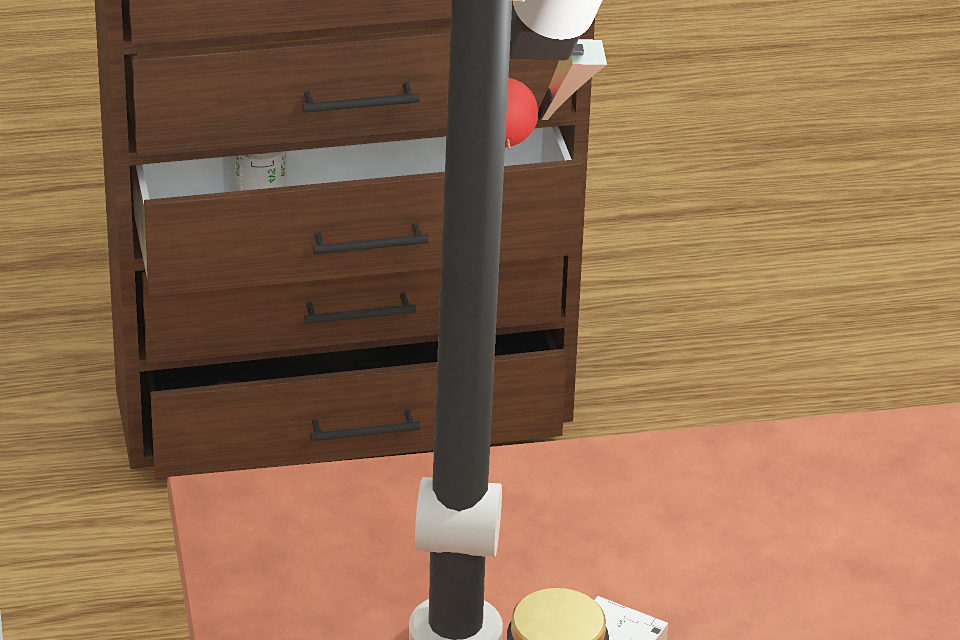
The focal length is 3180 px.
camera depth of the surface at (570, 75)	2.82 m
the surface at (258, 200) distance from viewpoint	3.78 m
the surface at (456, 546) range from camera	2.71 m
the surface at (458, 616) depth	2.77 m
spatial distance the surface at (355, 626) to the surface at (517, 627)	0.23 m
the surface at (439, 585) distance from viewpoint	2.75 m
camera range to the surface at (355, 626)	2.84 m
